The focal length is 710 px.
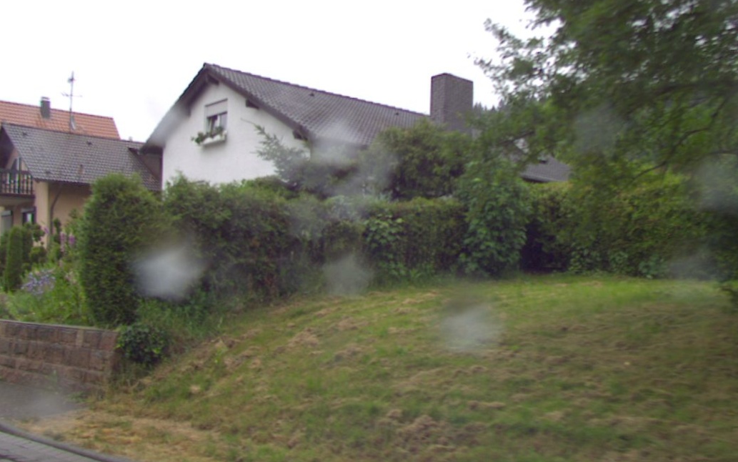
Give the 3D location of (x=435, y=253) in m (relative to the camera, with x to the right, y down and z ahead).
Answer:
(1.24, 0.41, 13.41)

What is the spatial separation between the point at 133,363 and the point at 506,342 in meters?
4.61

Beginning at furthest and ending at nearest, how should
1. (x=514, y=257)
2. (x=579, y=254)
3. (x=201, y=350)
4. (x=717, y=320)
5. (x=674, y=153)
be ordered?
1. (x=579, y=254)
2. (x=514, y=257)
3. (x=674, y=153)
4. (x=201, y=350)
5. (x=717, y=320)

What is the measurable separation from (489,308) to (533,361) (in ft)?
7.80

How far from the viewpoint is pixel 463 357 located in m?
7.36

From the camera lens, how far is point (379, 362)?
7677 mm

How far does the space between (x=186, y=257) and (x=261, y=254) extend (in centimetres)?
118

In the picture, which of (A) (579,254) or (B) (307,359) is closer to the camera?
(B) (307,359)

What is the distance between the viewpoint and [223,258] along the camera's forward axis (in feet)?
33.7

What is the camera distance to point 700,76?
24.8 ft

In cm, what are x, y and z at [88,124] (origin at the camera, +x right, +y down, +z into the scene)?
(-1955, -721, 4924)

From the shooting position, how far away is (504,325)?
8.09 m

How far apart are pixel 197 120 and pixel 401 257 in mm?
12810

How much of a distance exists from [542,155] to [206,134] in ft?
52.6

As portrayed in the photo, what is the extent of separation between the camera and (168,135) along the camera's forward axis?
972 inches

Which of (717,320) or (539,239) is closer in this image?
(717,320)

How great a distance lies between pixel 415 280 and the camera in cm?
1283

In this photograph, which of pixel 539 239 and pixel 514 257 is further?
pixel 539 239

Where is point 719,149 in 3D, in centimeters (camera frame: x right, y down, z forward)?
(435, -98, 909)

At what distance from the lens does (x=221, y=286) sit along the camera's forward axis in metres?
10.2

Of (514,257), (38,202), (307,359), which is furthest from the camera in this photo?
(38,202)

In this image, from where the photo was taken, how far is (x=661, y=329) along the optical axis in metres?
7.00

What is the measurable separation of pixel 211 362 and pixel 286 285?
8.43 feet
